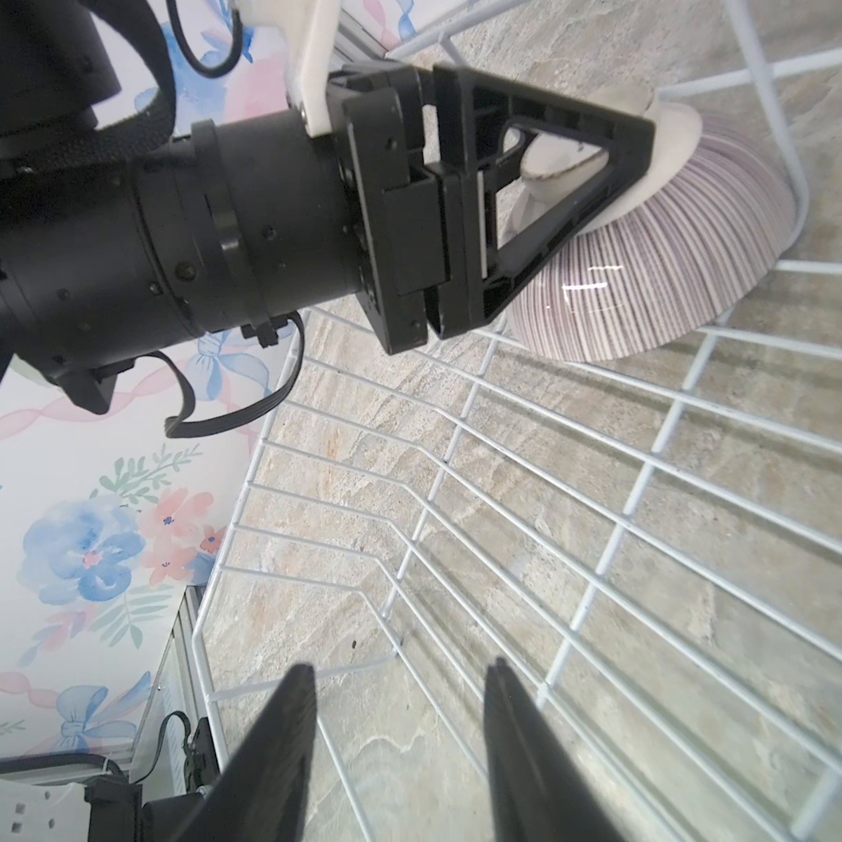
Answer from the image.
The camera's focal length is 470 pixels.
forward gap from the fingertips along the gripper's pointing direction to the dish rack located at (394, 483) ... 234 millimetres
